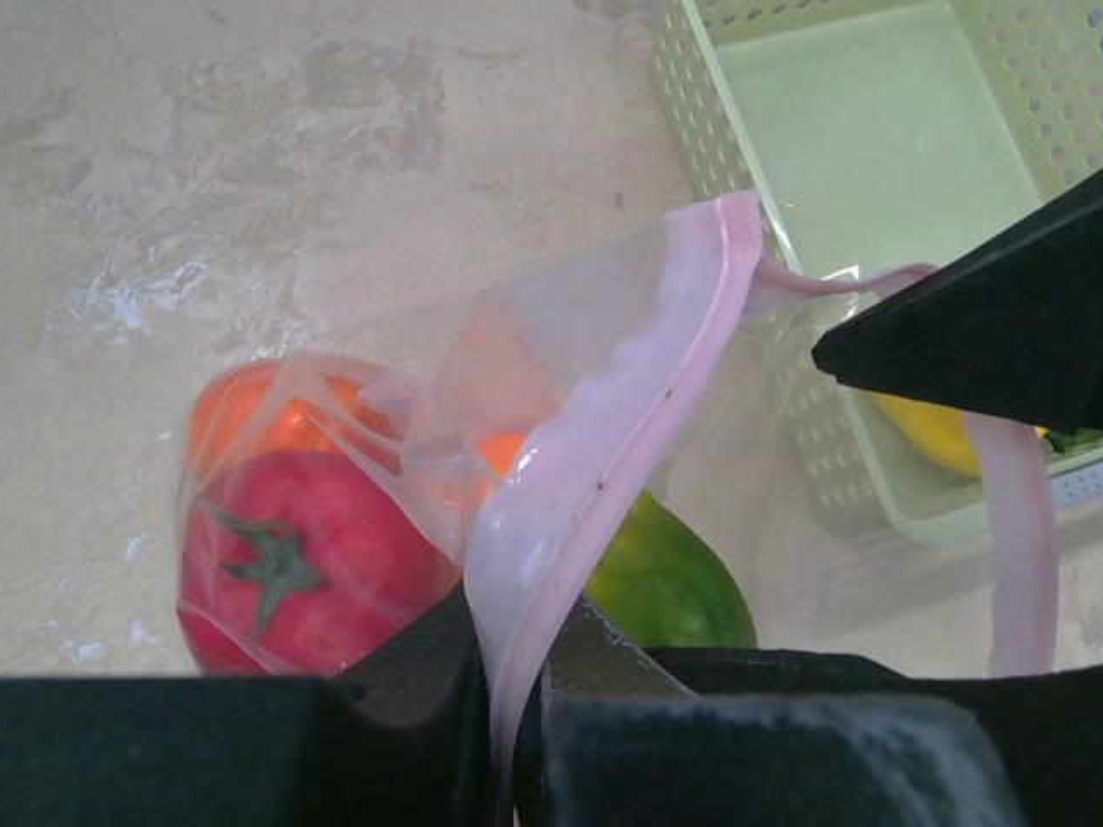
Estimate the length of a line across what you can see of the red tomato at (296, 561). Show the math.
Actual span ≈ 7.1 cm
Endpoints: (187, 644), (385, 495)
Apparent span = √((385 − 187)² + (644 − 495)²) = 248 px
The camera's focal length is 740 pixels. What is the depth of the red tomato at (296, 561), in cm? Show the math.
Depth = focal length × actual span ÷ apparent span = 740 × 7.1 ÷ 248 = 21.2 cm
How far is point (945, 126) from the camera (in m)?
0.414
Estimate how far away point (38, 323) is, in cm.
34.9
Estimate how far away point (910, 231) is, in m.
0.397
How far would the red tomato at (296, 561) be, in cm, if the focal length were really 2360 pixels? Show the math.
Depth = focal length × actual span ÷ apparent span = 2360 × 7.1 ÷ 248 = 67.6 cm
